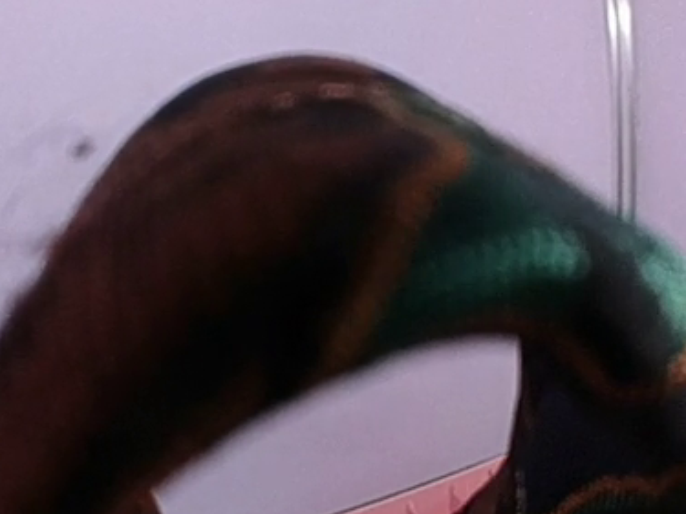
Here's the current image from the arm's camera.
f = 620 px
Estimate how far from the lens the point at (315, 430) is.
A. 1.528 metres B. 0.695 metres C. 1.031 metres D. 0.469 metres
B
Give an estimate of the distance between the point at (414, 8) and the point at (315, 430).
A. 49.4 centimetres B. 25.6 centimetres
A
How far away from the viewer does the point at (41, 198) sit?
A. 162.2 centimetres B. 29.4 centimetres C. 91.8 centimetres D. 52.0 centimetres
D
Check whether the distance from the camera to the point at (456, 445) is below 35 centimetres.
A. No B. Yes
A
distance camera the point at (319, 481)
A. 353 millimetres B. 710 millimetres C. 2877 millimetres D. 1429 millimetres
B
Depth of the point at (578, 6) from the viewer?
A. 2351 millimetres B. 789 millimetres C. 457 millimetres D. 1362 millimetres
B
